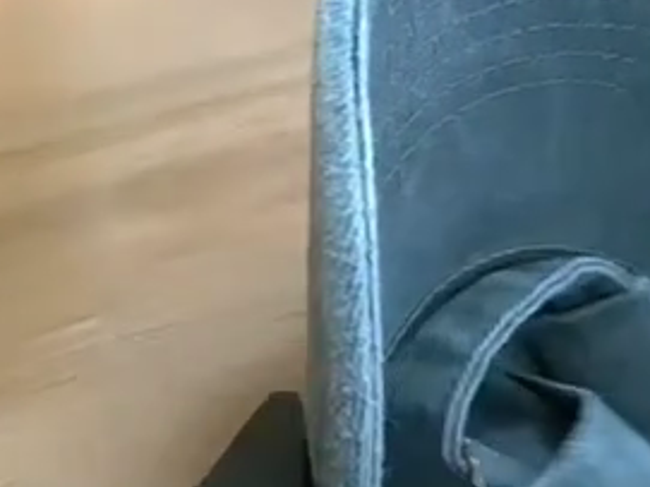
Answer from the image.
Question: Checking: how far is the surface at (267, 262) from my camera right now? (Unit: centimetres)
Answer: 16.9 centimetres.

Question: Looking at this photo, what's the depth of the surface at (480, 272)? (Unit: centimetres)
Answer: 16.1 centimetres.

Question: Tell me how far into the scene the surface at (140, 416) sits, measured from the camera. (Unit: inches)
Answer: 5.8 inches.

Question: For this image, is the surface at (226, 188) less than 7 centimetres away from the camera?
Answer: No.

